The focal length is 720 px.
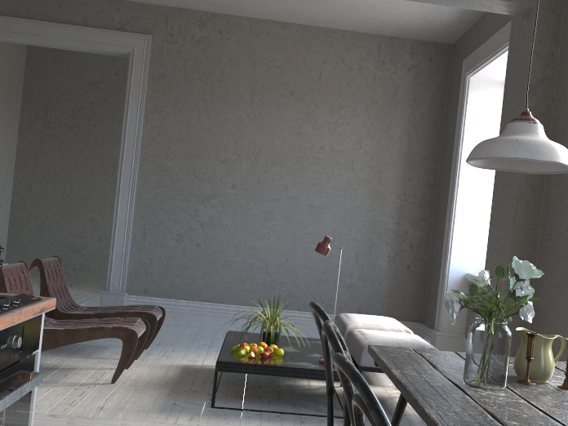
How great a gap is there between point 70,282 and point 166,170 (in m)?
3.14

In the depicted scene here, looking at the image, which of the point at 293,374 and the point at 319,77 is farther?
the point at 319,77

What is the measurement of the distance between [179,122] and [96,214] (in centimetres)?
287

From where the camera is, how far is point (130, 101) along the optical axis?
760cm

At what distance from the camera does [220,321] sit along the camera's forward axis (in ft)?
24.9

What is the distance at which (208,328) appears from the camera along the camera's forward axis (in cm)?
758

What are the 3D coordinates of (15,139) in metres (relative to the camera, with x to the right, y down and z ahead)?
(-3.53, -0.97, 9.84)

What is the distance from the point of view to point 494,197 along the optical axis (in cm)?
506

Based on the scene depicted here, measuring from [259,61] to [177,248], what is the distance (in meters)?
2.13

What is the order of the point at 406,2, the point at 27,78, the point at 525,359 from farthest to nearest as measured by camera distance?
the point at 27,78 > the point at 406,2 > the point at 525,359

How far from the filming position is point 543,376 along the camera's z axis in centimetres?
234

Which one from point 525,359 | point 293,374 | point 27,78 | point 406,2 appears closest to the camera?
point 525,359

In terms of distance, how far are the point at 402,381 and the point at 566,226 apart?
250 centimetres

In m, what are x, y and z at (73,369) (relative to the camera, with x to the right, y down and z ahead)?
(-1.48, 1.11, 5.19)

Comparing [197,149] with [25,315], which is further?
[197,149]

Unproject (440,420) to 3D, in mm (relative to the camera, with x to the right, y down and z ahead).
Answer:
(380, 505, 1722)

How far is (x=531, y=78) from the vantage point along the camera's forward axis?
4.66 meters

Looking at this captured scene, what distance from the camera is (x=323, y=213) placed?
301 inches

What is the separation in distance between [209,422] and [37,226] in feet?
21.4

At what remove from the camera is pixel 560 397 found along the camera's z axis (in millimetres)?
2141

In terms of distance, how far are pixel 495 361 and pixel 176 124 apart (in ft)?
19.5

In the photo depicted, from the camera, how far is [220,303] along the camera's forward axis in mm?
7576

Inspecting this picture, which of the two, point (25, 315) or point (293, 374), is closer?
point (25, 315)
